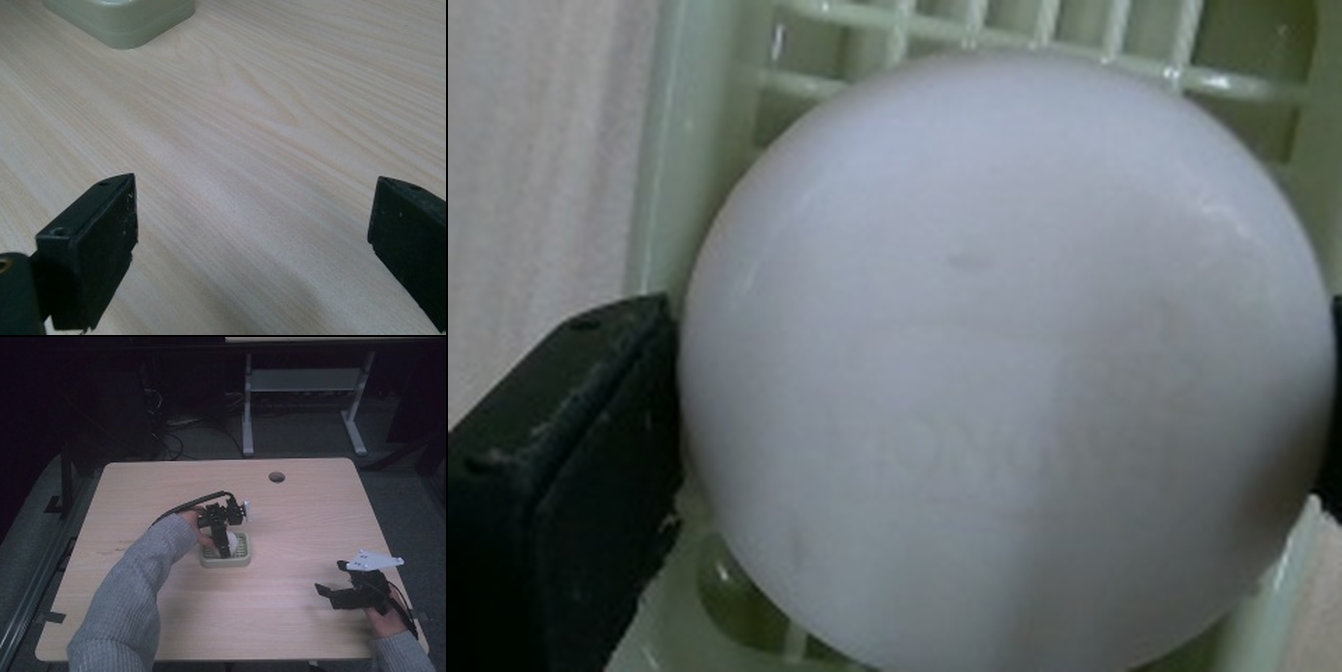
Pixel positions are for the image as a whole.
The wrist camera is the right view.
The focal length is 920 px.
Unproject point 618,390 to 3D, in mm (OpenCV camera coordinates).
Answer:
(-24, 5, 80)

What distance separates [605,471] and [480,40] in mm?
79

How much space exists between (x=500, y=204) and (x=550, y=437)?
0.074 metres

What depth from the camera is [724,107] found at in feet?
0.347

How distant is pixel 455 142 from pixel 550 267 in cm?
2.2

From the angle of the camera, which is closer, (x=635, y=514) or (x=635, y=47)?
(x=635, y=514)

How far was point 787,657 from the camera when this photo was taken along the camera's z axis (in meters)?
0.125

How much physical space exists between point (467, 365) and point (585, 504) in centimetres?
7.6

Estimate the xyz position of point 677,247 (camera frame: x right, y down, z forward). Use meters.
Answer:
(-0.022, -0.009, 0.092)

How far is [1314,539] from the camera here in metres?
0.139

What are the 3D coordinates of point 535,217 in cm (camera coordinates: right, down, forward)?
(-5.2, -1.7, 13.3)

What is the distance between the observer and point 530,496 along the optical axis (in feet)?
0.220

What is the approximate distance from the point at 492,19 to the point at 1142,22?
0.088 m

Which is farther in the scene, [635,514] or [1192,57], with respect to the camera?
[1192,57]

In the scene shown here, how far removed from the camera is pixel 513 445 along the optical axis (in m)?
0.069

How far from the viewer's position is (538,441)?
0.069 meters

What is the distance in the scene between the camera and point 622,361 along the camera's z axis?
8.3 cm

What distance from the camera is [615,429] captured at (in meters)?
0.079

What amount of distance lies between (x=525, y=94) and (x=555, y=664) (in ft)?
0.283

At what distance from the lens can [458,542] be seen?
6.7cm
